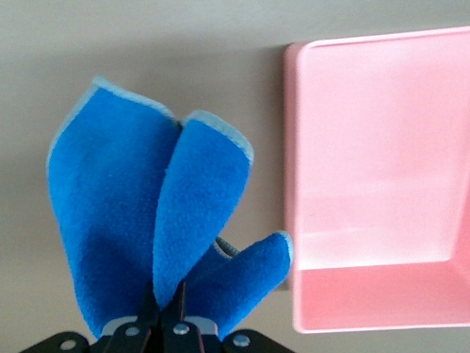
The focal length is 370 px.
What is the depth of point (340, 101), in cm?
41.7
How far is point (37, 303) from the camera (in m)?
0.557
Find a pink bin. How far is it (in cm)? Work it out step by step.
Position in the image: (377, 175)
Endpoints: (387, 35), (387, 328)
Apparent size = 328 - 35 = 293 px
True size ≈ 32.7 cm
Distance from the camera = focal length × true size / apparent size = 370 × 32.7 / 293 = 41.3 cm
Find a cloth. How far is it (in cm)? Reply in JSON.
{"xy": [132, 211], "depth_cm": 15.9}
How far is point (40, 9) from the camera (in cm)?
39.1
